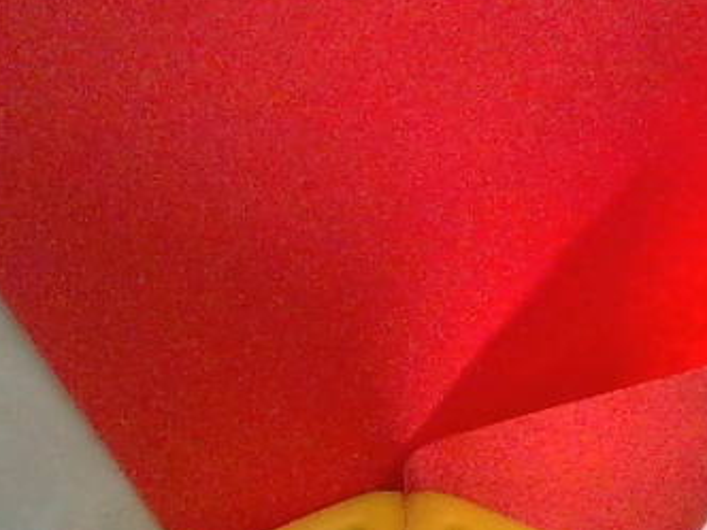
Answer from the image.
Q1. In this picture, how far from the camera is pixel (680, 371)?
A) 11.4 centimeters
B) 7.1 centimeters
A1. A

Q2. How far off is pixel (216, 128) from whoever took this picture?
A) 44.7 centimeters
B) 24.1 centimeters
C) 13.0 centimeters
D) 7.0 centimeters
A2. D

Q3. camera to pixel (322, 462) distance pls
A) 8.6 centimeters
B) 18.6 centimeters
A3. A

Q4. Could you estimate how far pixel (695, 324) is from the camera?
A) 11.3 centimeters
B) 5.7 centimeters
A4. A

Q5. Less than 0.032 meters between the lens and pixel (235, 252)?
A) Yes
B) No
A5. B

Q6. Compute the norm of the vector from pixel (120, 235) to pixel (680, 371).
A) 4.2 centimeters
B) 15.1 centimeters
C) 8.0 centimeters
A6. C

